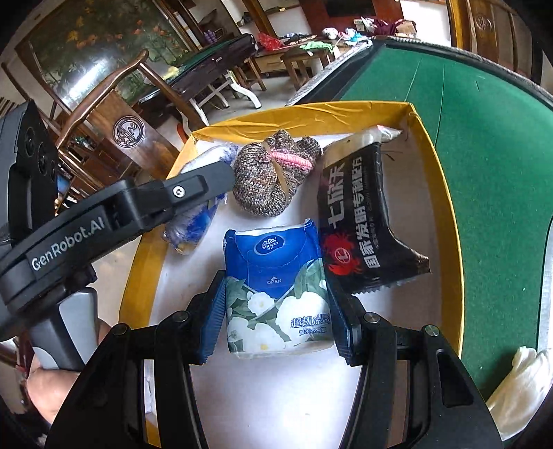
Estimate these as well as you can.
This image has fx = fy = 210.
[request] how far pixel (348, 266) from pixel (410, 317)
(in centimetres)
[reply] 5.8 centimetres.
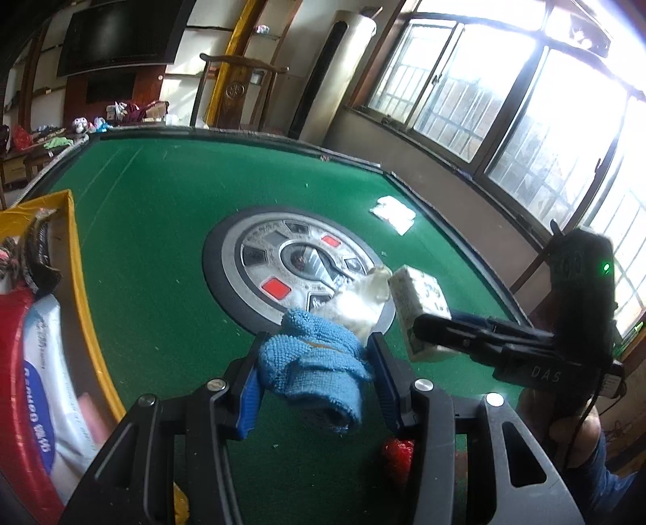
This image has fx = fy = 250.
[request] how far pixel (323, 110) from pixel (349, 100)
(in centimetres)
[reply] 30.2 centimetres.
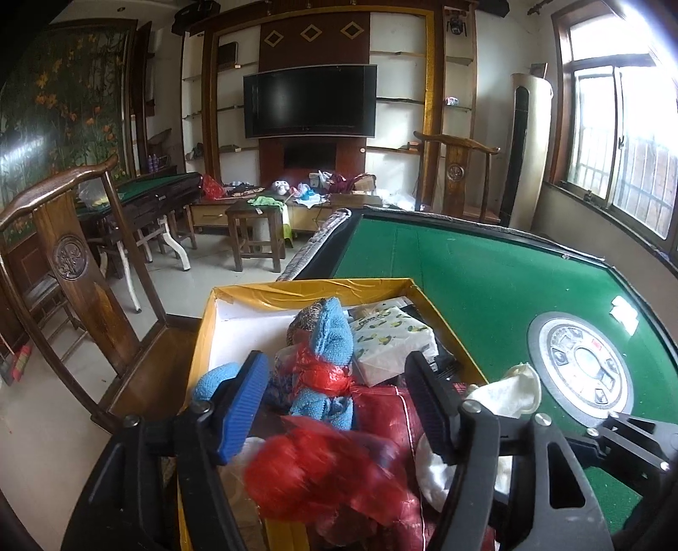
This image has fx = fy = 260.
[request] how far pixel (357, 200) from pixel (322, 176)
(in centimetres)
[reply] 55.9 centimetres.
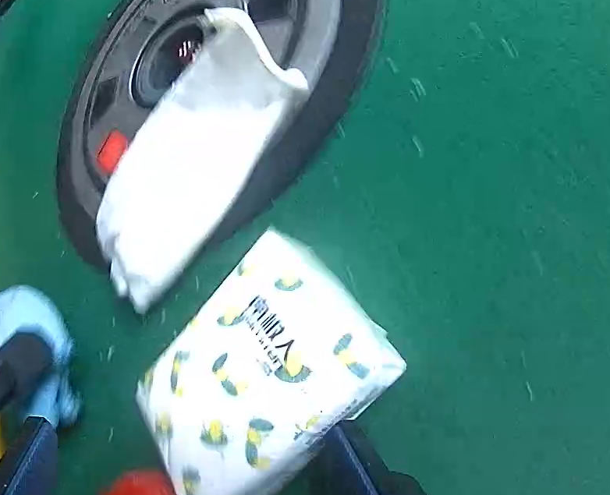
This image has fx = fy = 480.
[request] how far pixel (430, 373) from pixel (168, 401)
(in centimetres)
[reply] 7.9 centimetres.
